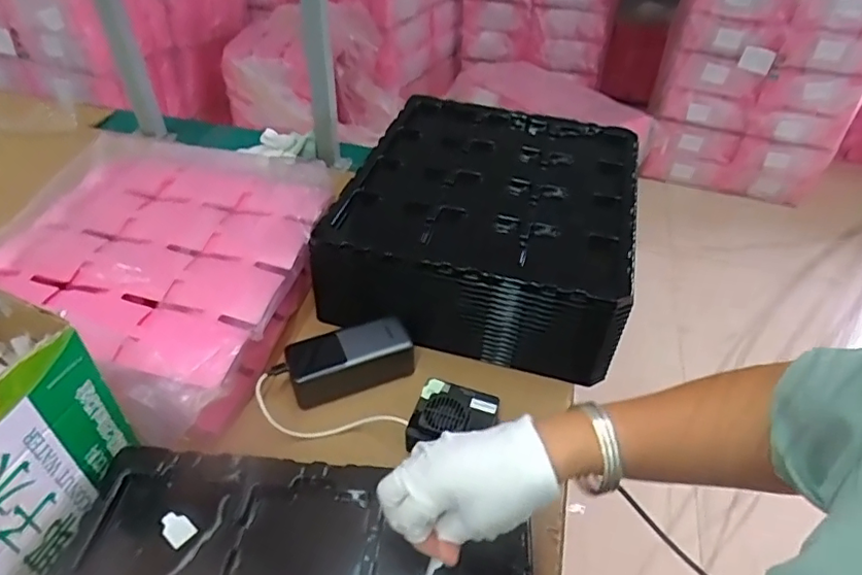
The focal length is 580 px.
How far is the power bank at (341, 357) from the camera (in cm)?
62.5
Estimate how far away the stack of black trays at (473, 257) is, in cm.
76.2
